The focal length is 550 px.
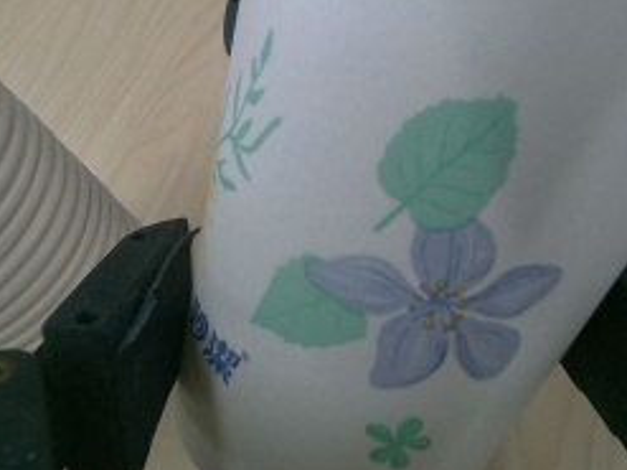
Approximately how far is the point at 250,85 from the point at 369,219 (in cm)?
2.2

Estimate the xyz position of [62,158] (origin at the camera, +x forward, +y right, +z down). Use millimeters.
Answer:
(157, -72, -22)

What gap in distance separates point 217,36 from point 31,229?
186 mm

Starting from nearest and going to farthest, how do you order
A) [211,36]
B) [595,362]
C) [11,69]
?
[595,362]
[211,36]
[11,69]

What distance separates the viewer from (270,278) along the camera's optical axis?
0.070 m

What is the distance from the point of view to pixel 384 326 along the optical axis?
0.218 feet

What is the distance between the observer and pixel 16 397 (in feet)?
0.199

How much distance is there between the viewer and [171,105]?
271 millimetres

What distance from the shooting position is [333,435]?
72 mm

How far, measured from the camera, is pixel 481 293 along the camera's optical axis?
0.210 ft

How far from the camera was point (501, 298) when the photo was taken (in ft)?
0.212

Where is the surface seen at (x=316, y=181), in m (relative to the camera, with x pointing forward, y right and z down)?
(0.062, 0.000, -0.006)

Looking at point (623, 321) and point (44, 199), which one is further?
point (44, 199)

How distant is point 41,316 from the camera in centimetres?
15.0

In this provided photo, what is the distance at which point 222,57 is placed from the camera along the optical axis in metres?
0.282

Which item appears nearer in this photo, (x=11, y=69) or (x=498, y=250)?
(x=498, y=250)

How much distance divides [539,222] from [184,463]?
0.490ft

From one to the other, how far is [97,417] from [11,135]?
9.4cm

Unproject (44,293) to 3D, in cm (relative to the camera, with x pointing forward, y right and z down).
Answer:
(14.9, -7.3, 1.6)

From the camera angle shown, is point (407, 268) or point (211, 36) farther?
point (211, 36)

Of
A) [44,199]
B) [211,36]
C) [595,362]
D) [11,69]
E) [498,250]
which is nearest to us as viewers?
[498,250]
